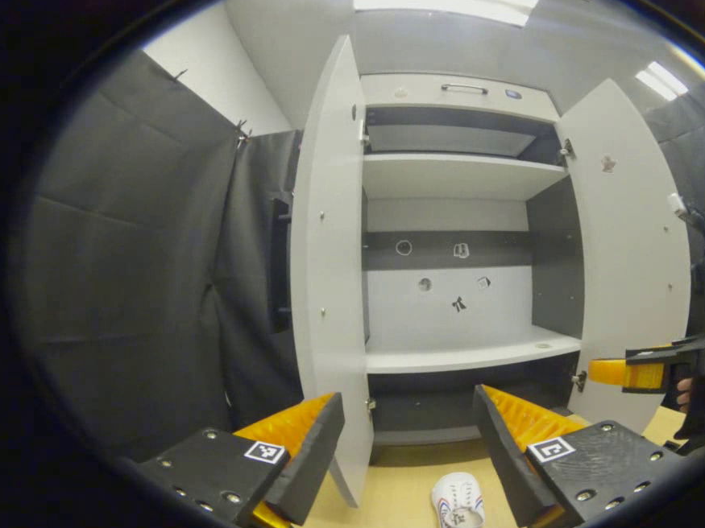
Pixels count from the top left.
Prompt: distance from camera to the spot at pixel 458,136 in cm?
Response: roughly 60.6cm

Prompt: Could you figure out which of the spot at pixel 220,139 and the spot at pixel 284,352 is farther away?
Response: the spot at pixel 220,139

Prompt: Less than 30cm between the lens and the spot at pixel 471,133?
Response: no

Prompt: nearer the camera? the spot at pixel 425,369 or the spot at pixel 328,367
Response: the spot at pixel 328,367

